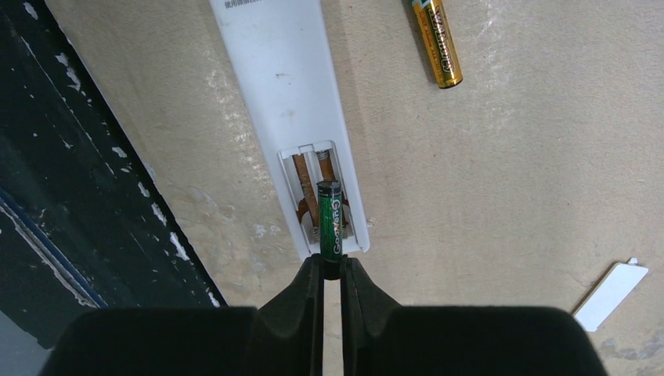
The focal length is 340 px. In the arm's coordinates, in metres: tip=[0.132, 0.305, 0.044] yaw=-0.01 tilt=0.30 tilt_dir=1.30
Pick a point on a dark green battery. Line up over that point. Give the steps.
Dark green battery: pixel (330, 209)
Where the gripper would land: (329, 211)
Error right in the picture ≈ -0.001 m
Error up in the picture ≈ 0.022 m
Picture right, in the arm's axes = (cos(yaw), sin(yaw)) = (cos(-0.01), sin(-0.01)) = (1.000, -0.010)
Picture up, in the arm's axes = (-sin(yaw), cos(yaw)) = (0.010, 1.000)
Move = error right * picture right + error up * picture up = -0.001 * (1.000, -0.010) + 0.022 * (0.010, 1.000) = (-0.001, 0.022) m
Target = tip + move = (0.132, 0.305) + (-0.001, 0.022) = (0.131, 0.327) m
Distance to move = sqrt((-0.001)^2 + 0.022^2) = 0.022 m
Already lined up (within 0.02 m)? 0.022 >= 0.02, so no
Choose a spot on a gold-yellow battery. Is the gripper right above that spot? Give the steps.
Gold-yellow battery: pixel (448, 66)
Where the gripper would land: (329, 211)
Error right in the picture ≈ 0.047 m
Error up in the picture ≈ 0.072 m
Picture right, in the arm's axes = (cos(yaw), sin(yaw)) = (cos(-0.01), sin(-0.01)) = (1.000, -0.010)
Picture up, in the arm's axes = (-sin(yaw), cos(yaw)) = (0.010, 1.000)
Move = error right * picture right + error up * picture up = 0.047 * (1.000, -0.010) + 0.072 * (0.010, 1.000) = (0.048, 0.072) m
Target = tip + move = (0.132, 0.305) + (0.048, 0.072) = (0.180, 0.377) m
Distance to move = sqrt(0.048^2 + 0.072^2) = 0.087 m
Lined up (within 0.02 m)? 0.087 >= 0.02, so no
